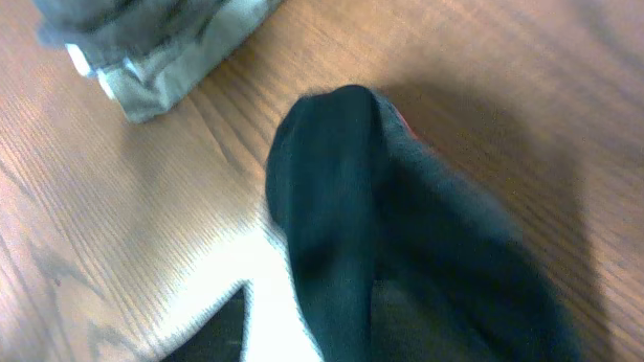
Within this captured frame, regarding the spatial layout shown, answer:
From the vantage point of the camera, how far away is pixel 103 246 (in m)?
0.321

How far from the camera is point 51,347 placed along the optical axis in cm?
33.3

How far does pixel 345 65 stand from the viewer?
0.259 m

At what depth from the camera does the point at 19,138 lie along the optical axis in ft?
1.209

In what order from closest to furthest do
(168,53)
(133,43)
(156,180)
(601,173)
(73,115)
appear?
(601,173) → (133,43) → (168,53) → (156,180) → (73,115)

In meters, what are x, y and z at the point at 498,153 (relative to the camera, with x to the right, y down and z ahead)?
(0.116, -0.018, 0.222)

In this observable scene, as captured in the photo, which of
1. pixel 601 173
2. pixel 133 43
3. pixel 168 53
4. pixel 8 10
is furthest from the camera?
pixel 8 10

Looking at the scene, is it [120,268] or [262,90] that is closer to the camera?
[262,90]

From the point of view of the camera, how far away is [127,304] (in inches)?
12.10

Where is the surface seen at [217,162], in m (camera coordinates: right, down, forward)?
(-0.089, -0.016, 0.288)

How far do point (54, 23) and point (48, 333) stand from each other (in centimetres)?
29.7

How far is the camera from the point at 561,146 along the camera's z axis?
0.211 metres

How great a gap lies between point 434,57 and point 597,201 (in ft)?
0.448

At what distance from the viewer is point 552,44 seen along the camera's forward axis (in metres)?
0.217

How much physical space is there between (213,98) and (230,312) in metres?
0.250

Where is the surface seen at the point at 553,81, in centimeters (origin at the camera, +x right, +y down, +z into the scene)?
(14.7, -6.3, 21.5)

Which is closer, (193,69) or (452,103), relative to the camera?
(452,103)

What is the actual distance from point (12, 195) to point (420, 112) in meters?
0.434

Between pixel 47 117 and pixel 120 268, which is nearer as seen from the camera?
pixel 120 268

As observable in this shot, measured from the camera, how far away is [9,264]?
1.183 feet

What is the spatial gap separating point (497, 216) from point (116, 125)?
339 mm

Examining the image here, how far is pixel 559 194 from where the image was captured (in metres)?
0.210
